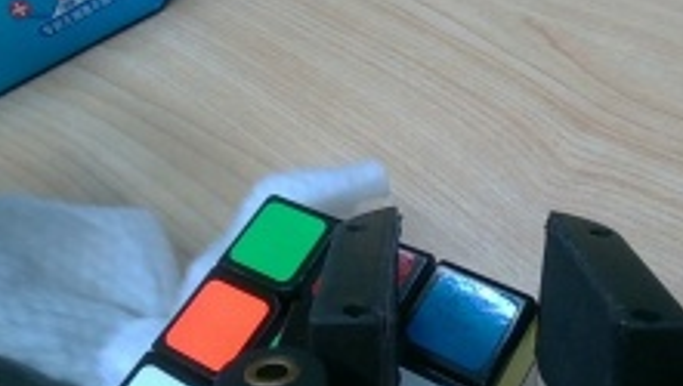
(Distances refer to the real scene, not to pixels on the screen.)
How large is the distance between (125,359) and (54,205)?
0.036m

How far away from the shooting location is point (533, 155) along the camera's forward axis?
193 millimetres

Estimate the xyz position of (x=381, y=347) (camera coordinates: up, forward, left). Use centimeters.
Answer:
(-1.7, 7.2, -0.4)

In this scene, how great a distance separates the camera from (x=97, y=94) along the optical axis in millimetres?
262

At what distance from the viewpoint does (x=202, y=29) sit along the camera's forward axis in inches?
10.71

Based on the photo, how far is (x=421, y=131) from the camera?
210 mm

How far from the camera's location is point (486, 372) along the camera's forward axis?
0.092 meters

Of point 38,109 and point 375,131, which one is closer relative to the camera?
point 375,131

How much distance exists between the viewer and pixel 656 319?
71 mm

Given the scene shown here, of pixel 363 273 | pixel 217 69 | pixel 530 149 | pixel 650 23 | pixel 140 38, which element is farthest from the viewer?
pixel 140 38

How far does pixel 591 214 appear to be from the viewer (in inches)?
6.91

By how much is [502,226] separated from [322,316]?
0.117 metres

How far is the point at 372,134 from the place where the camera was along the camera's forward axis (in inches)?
8.43

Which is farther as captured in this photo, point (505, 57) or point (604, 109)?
point (505, 57)

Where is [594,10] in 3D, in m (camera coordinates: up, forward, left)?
(0.062, 0.225, -0.086)

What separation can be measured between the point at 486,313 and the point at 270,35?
0.609 ft

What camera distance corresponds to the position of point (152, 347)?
4.21 inches

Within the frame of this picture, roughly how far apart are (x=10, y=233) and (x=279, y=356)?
0.293 ft

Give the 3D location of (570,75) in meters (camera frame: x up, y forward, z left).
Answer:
(0.037, 0.209, -0.072)

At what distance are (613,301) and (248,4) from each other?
0.753 feet

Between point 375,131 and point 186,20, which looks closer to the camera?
point 375,131

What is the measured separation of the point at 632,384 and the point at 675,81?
15.4cm

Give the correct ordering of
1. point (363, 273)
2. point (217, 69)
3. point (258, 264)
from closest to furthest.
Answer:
point (363, 273)
point (258, 264)
point (217, 69)
